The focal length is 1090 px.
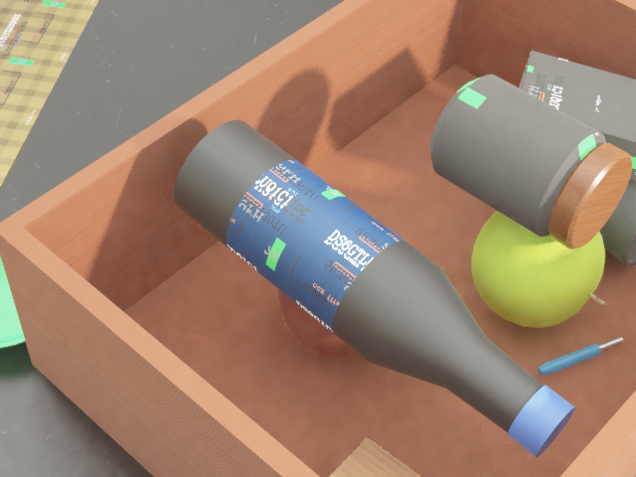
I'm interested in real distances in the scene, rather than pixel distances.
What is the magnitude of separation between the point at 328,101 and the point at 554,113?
179 mm

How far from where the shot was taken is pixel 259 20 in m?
0.861

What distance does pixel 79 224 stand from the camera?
1.912 ft

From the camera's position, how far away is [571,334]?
0.661m

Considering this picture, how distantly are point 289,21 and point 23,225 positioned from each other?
37.3cm

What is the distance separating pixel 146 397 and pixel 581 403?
0.842 feet

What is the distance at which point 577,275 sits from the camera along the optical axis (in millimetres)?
612

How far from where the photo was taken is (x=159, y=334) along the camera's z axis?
65.2cm

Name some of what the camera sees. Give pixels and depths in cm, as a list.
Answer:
- plug (577, 357): 64.2 cm

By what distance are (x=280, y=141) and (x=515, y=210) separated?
178mm

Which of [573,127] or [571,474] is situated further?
[573,127]

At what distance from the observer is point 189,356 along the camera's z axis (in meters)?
0.643

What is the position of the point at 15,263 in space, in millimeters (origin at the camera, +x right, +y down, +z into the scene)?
(-154, 13, 555)

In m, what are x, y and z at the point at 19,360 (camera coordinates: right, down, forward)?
(-0.176, 0.072, 0.641)

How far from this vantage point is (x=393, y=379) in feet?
2.087

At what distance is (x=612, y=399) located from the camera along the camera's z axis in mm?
631

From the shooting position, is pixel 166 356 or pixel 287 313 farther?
pixel 287 313

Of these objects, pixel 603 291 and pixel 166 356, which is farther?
pixel 603 291
